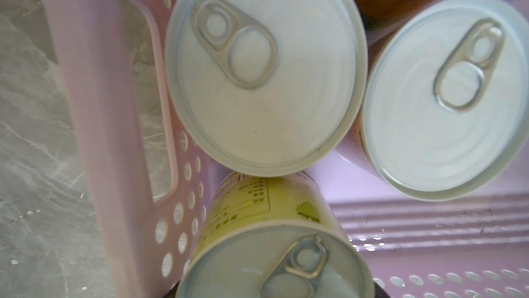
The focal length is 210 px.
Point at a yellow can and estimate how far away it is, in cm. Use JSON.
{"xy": [274, 296], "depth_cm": 7.9}
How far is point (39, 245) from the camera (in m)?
0.156
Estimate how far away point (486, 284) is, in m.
0.149
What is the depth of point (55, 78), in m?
0.131
